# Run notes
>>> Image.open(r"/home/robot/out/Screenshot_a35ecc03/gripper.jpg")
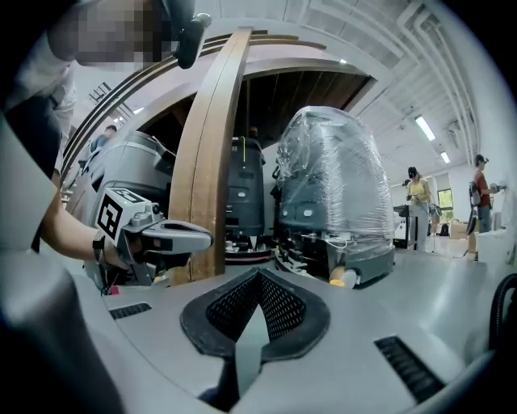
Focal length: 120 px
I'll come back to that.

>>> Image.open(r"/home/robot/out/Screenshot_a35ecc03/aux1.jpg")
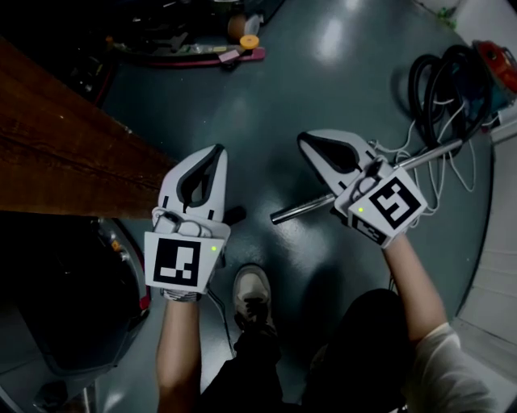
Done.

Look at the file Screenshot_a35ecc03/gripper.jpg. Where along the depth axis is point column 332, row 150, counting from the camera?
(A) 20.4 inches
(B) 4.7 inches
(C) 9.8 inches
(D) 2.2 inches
A
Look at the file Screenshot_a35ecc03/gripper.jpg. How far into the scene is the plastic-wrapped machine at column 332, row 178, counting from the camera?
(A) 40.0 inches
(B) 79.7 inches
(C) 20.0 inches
C
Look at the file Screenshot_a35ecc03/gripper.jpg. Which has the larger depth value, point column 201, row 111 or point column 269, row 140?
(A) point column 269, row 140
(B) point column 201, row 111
A
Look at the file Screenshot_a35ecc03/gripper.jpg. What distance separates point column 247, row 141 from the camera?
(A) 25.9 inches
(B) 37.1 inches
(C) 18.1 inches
B
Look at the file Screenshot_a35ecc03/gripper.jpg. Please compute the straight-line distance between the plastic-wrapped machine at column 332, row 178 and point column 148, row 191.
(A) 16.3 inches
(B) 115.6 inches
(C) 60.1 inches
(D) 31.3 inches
D
